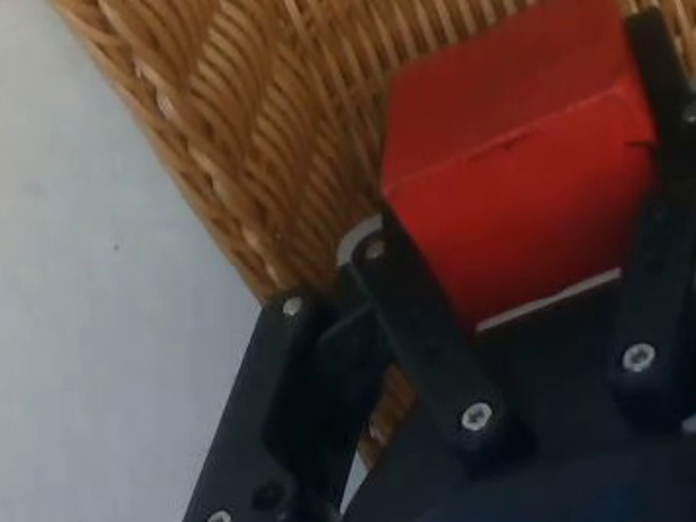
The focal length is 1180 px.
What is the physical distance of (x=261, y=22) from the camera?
305 mm

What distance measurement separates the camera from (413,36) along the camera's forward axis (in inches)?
12.58

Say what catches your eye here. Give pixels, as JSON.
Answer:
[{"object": "block", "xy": [519, 149]}]

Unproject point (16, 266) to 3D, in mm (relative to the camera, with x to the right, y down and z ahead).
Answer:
(-100, 2, 367)

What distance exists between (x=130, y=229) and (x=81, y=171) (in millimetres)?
24

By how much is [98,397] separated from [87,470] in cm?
3.3

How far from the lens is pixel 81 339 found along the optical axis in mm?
383

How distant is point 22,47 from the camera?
328mm

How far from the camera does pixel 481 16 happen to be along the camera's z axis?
318 mm

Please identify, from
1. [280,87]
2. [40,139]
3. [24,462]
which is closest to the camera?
[280,87]

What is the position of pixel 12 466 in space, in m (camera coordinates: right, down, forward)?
(-0.114, 0.070, 0.412)

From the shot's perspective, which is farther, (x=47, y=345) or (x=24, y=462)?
(x=24, y=462)

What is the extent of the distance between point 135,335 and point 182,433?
0.04 metres

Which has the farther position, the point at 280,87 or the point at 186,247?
the point at 186,247

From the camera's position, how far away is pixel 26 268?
36.7 centimetres

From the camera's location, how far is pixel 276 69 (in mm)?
309

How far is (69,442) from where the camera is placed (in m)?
0.41

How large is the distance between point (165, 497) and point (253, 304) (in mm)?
90
